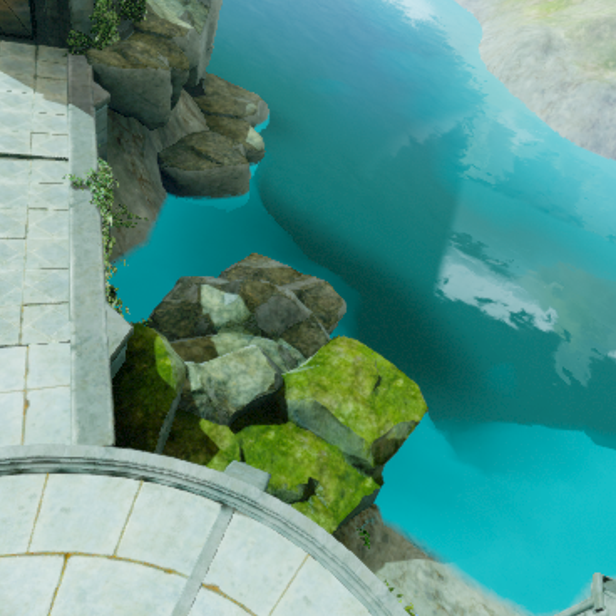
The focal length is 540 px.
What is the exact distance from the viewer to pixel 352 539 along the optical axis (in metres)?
13.8

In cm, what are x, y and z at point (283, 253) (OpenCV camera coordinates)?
(-104, -276, 2677)

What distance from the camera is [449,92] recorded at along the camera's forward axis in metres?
44.6

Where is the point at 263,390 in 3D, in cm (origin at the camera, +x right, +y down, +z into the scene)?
(-105, 210, 1435)

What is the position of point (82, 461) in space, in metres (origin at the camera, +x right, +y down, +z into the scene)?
(-3.76, 2.59, 10.05)

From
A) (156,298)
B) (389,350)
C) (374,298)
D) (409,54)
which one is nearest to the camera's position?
(156,298)

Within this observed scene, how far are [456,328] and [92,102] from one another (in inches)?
843

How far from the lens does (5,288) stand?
12.2m

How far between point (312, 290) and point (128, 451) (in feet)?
34.9

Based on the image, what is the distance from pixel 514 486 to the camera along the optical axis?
18.9 meters

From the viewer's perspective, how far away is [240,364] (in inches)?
580

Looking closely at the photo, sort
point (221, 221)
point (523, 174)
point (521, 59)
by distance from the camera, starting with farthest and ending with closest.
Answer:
point (521, 59) → point (523, 174) → point (221, 221)

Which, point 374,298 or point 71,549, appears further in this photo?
point 374,298

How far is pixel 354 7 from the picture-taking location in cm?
5681

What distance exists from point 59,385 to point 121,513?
9.37 feet

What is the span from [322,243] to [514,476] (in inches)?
804

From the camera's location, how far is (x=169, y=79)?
19.5m

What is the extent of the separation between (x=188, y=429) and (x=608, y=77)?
4277cm

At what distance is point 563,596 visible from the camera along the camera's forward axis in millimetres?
15687

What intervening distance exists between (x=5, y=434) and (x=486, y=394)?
21077mm

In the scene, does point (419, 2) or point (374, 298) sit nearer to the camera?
point (374, 298)

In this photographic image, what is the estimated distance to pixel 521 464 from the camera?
2047cm

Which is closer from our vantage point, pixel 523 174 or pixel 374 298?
pixel 374 298
